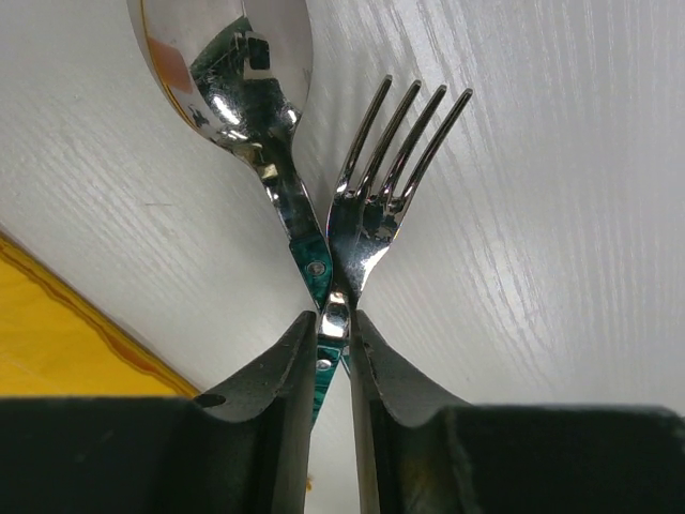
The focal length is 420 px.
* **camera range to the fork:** 13.4cm.
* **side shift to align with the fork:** 1.1cm right.
